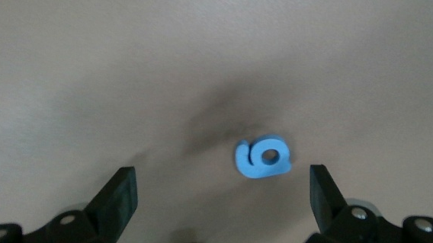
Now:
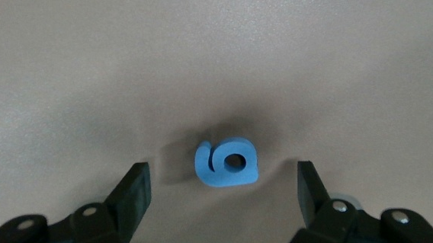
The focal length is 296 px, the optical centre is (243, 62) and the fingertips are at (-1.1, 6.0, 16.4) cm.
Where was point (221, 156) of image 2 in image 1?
[258, 152]
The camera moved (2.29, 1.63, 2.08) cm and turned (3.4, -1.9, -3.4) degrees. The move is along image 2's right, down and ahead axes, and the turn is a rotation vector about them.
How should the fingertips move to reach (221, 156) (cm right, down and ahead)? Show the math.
In image 1: (258, 152)
Lens distortion: small
With the camera's turn undone = (258, 152) rotated by (-3.4, 1.9, 3.4) degrees = (262, 173)
Parallax in x = 262 - 221 = 41 px
Pixels from centre = 262 - 243 = 19 px
Depth = (focal length × move right - pixels from centre × move ahead) / parallax = (296 × 2.29 - 19 × 2.08) / 41 = (677.84 - 39.52) / 41 = 638.32 / 41 = 15.6 cm
Right of the camera = (x - centre x) × depth / focal length = (221 - 243) × 15.6 / 296 = -1.2 cm
Down from the camera = (y - centre y) × depth / focal length = (156 - 62) × 15.6 / 296 = 5.0 cm
Offset = (right, down, depth) - fingertips = (-1.2, 5.0, 15.6) - (-1.1, 6.0, 16.4) = (-0.1, -1.0, -0.8) cm
Is that point where the fingertips would close? maybe
